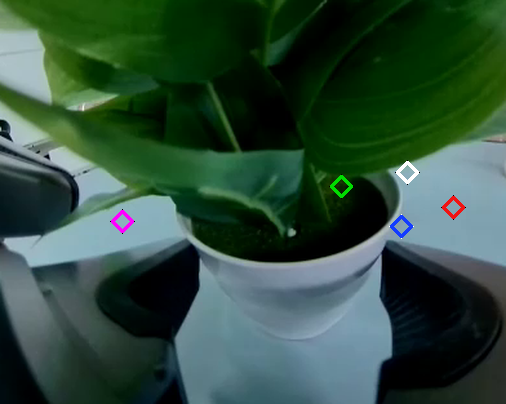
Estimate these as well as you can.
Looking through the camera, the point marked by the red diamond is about 16.5 cm away.
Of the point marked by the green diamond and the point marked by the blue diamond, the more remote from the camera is the point marked by the blue diamond.
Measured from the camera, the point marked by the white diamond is 25.4 cm away.
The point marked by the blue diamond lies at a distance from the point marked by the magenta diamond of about 34.5 cm.
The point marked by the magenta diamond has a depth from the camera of 26.2 cm.
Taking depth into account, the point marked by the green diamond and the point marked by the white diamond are 28.1 cm apart.
